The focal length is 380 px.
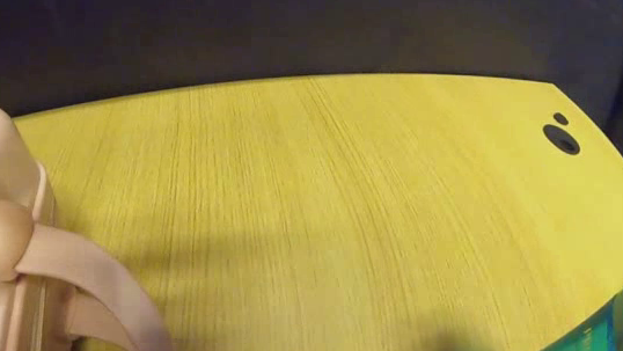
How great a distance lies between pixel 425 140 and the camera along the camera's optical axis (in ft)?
1.190

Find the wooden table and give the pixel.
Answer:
[344,227]

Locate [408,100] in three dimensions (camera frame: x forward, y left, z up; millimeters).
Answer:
(405, -115, 94)

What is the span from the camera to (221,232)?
0.264 m

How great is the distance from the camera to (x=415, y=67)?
1.374 ft

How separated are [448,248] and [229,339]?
0.181 m

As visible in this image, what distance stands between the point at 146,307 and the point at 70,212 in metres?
0.201

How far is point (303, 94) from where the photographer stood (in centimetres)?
39.2

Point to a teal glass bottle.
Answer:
[593, 343]

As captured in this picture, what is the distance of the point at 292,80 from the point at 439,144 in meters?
0.174

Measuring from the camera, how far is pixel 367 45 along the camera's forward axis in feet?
1.256

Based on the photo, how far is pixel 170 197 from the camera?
28.0cm

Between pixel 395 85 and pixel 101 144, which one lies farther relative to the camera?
pixel 395 85

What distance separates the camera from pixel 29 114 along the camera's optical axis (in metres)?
0.332

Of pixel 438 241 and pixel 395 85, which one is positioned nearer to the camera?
pixel 438 241

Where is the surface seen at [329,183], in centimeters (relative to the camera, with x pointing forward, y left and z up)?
(31.1, -1.5, -0.7)

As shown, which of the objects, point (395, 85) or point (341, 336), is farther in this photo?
point (395, 85)

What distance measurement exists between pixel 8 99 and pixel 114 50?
14.6 centimetres

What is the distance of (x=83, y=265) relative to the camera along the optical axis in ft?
0.366
